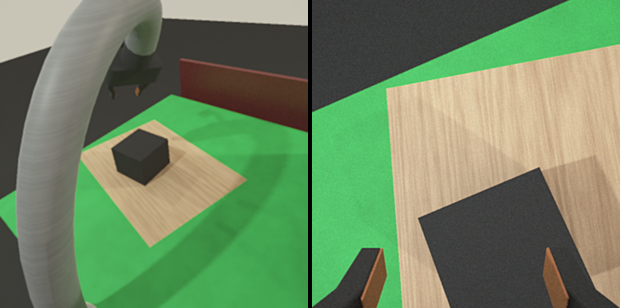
### Please give distance of the spot at pixel x=488, y=164 from the box at x=498, y=252.
12.3cm

### Depth reading at the spot at pixel x=579, y=46?
33.4cm

### Check whether the distance from the camera to the box at x=498, y=252 exceeds 30cm. Write 1 for yes and 0 for no.
0

